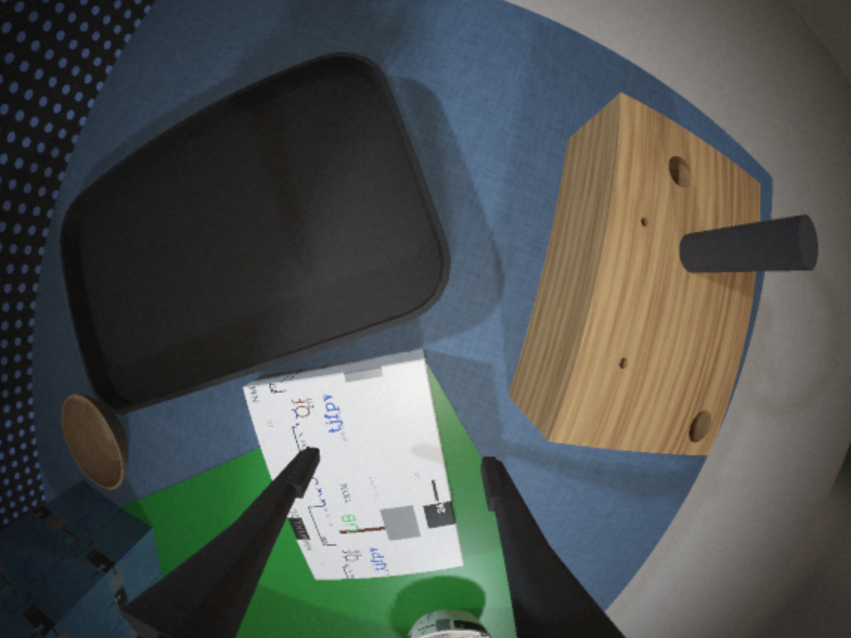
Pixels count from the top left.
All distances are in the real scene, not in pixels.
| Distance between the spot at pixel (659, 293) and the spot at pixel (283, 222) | 20 cm |
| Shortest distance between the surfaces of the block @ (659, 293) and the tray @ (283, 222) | 6 cm |
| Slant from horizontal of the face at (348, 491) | 0 deg |
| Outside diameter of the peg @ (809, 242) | 2 cm |
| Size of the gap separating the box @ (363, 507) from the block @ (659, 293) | 5 cm |
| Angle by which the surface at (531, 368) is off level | 90 deg |
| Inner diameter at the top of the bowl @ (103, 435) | 8 cm |
